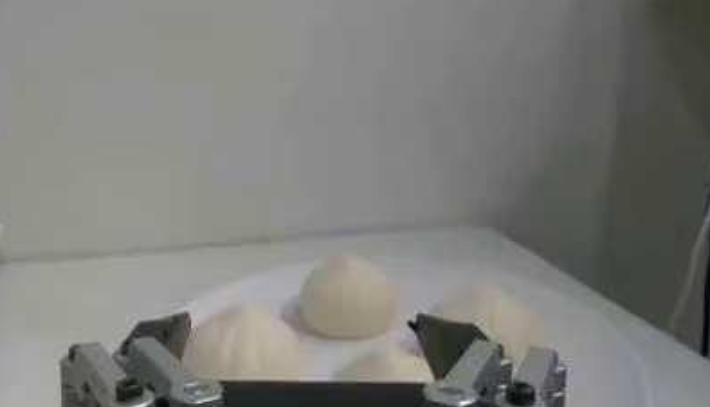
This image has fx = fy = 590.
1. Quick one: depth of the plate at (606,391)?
Close to 36.1 cm.
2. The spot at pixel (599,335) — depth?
41.7 cm.
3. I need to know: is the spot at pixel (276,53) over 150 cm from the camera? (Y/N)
N.
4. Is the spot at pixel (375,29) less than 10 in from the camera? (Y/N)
N.
